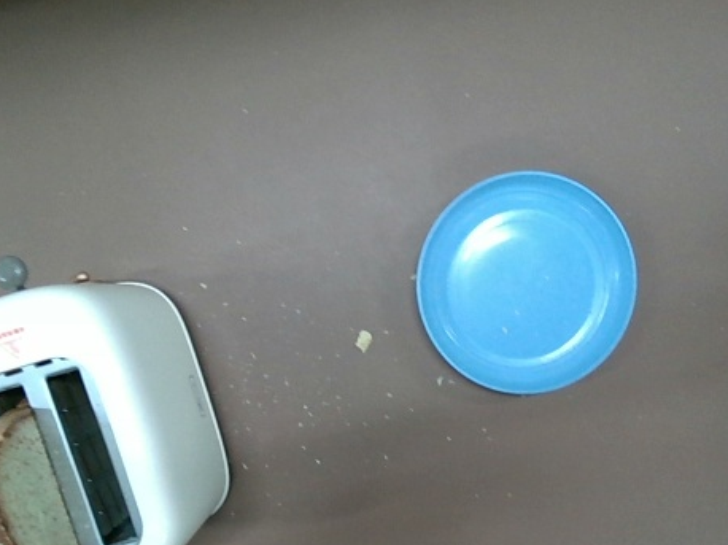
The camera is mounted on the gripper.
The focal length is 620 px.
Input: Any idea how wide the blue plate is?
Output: 19.8 cm
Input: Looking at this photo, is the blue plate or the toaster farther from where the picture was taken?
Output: the blue plate
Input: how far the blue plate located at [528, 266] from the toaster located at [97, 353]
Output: 36.9 cm
